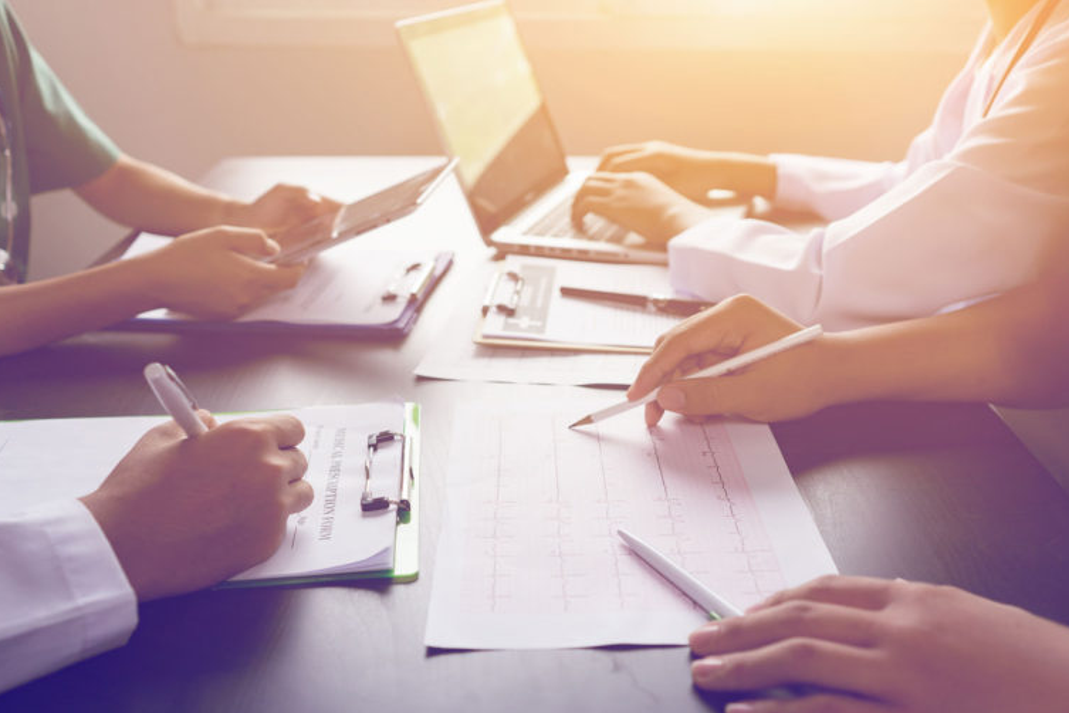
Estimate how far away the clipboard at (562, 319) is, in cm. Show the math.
Opposite edges: (482, 303), (686, 316)
Actual size parallel to the image plane ~ 22.4 cm
Size in pixels = sqrt((686 - 482)**2 + (316 - 303)**2) = 204 px
Focal length ~ 870 px
Depth = focal length * actual size / size in pixels = 870 * 22.4 / 204 = 95.5 cm
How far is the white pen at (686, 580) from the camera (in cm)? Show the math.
Opposite edges: (617, 533), (729, 618)
Actual size parallel to the image plane ~ 8.6 cm
Size in pixels = sqrt((729 - 617)**2 + (618 - 533)**2) = 141 px
Depth = focal length * actual size / size in pixels = 870 * 8.6 / 141 = 53.1 cm
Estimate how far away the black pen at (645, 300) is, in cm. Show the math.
Opposite edges: (559, 290), (704, 310)
Actual size parallel to the image plane ~ 16.6 cm
Size in pixels = sqrt((704 - 559)**2 + (310 - 290)**2) = 146 px
Depth = focal length * actual size / size in pixels = 870 * 16.6 / 146 = 98.9 cm
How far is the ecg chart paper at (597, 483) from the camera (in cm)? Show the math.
Opposite edges: (431, 570), (836, 570)
Actual size parallel to the image plane ~ 27.7 cm
Size in pixels = 836 - 431 = 405 px
Depth = focal length * actual size / size in pixels = 870 * 27.7 / 405 = 59.5 cm
